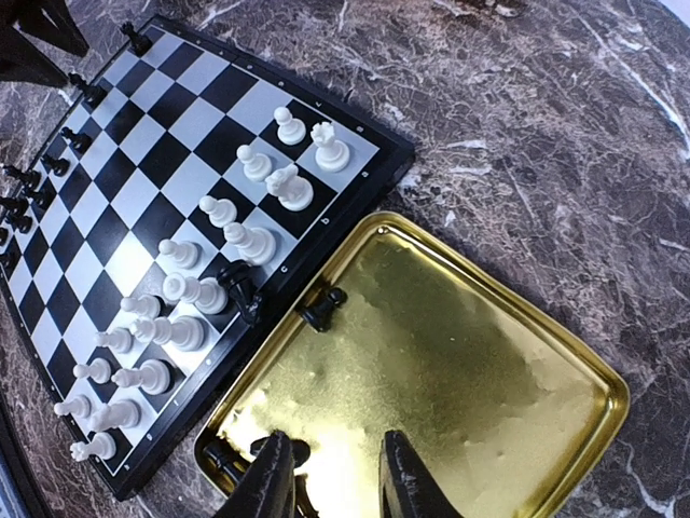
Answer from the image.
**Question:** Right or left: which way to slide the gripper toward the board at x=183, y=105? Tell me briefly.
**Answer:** Looks like left.

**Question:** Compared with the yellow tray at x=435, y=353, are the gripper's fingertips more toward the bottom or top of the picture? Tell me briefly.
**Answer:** The gripper's fingertips are nearer the bottom of the picture than the yellow tray at x=435, y=353.

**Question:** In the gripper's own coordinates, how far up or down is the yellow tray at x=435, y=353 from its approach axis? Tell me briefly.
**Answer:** It's 3.0 cm down in the gripper's frame.

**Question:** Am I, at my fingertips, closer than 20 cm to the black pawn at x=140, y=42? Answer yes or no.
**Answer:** no

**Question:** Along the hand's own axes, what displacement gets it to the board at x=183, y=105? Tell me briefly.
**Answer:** You'd move 10.4 cm left, 8.6 cm up and 18.4 cm forward.

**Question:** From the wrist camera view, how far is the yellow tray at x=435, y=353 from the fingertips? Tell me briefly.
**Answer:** 9.5 cm, roughly.

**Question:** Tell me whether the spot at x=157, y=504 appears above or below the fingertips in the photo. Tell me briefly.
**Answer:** The spot at x=157, y=504 appears below the fingertips in the photo.

